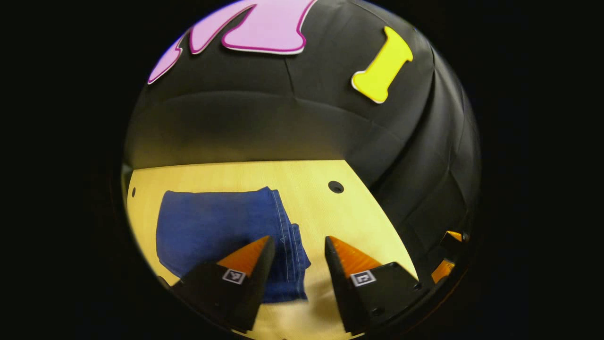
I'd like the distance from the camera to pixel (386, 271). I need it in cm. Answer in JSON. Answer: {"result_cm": 5.5}
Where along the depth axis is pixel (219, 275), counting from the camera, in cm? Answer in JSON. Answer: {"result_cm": 5.0}
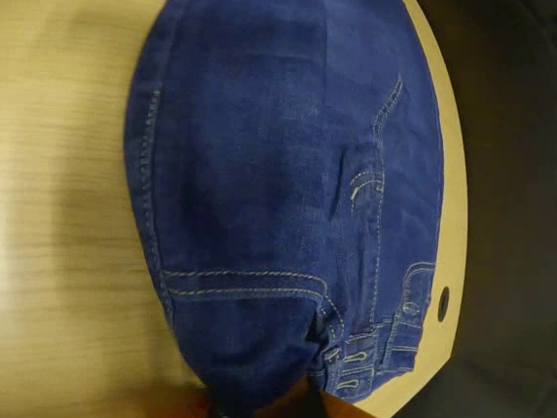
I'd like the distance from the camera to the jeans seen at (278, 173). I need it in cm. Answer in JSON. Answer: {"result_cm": 10.0}
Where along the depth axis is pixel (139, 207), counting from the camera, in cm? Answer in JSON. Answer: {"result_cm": 9.4}
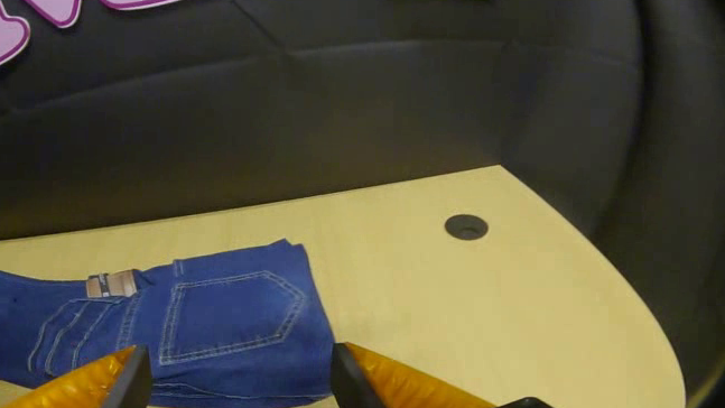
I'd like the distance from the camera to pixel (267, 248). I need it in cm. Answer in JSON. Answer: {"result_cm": 39.6}
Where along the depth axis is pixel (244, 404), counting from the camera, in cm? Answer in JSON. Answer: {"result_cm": 23.2}
